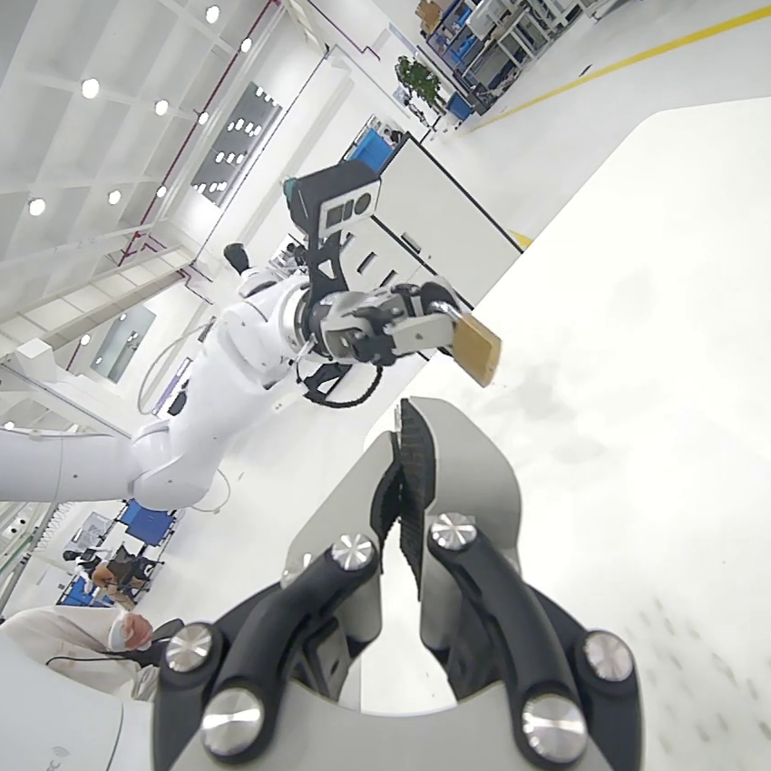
* **the padlock width estimate:** 3.9 cm
* **the padlock z distance from camera:** 28.7 cm
